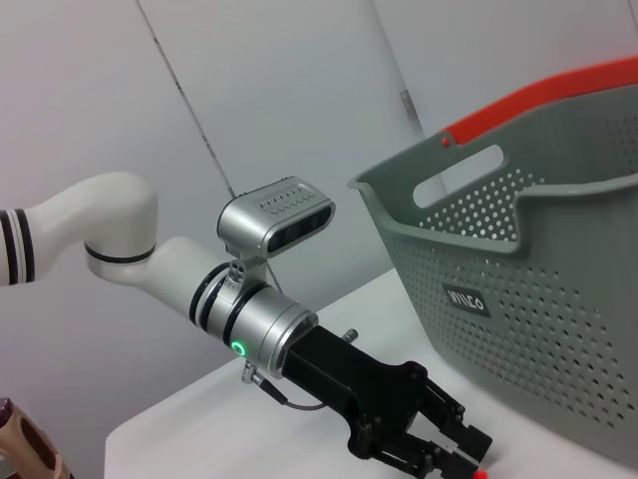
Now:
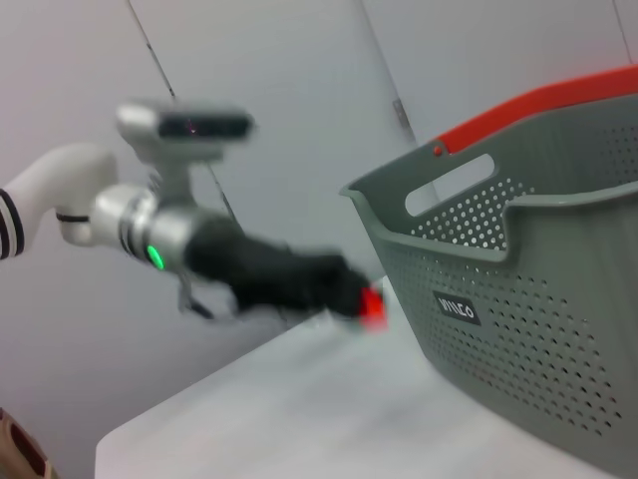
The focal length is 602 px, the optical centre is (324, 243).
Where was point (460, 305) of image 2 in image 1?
[469, 297]
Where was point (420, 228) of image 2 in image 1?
[428, 220]
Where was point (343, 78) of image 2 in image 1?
[349, 69]
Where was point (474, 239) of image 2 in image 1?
[483, 231]
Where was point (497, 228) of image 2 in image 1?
[507, 219]
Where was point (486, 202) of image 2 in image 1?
[496, 193]
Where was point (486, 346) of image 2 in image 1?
[497, 338]
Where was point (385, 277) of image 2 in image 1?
[393, 270]
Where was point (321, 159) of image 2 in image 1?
[328, 151]
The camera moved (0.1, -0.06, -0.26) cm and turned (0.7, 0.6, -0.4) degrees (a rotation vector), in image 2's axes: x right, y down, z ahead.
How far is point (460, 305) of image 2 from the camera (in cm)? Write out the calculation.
Same point in image 1: (469, 297)
Lens distortion: small
Corrected for the turn = (469, 297) rotated by (-0.7, -0.6, 0.4) degrees = (462, 305)
Disparity in x = 462 − 460 = 2 px, too small to triangulate
Estimated depth ≈ 43.8 cm
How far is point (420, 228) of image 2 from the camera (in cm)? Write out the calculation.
Same point in image 1: (428, 220)
Lens distortion: small
Corrected for the turn = (428, 220) rotated by (-0.7, -0.6, 0.4) degrees = (422, 228)
Disparity in x = 422 − 420 = 2 px, too small to triangulate
Estimated depth ≈ 61.7 cm
